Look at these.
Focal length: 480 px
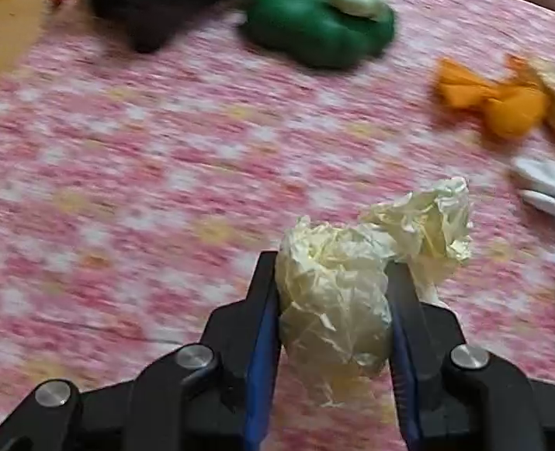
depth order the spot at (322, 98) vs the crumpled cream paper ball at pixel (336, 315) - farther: the spot at (322, 98)
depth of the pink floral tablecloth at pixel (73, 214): 18.1 cm
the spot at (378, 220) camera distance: 11.2 cm
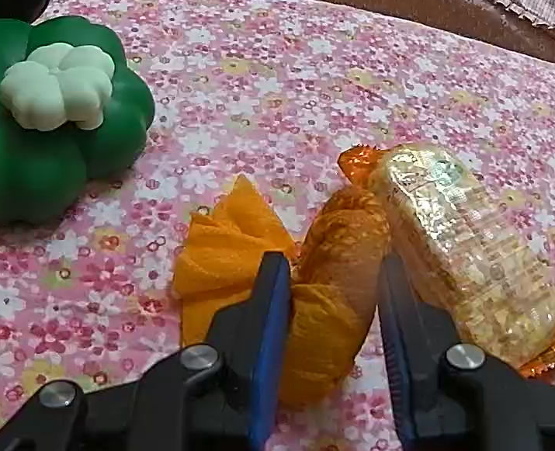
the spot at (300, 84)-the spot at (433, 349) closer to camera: the spot at (433, 349)
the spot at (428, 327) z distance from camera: 8.5 cm
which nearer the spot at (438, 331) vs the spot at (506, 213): the spot at (438, 331)
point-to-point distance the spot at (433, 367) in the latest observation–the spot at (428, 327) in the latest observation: 1.2 cm
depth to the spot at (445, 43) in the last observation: 26.1 cm
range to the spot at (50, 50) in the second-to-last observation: 23.4 cm
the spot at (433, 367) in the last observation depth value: 7.4 cm
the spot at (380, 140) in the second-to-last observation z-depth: 22.7 cm
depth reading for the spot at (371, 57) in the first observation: 26.9 cm
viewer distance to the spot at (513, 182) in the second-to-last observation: 21.9 cm
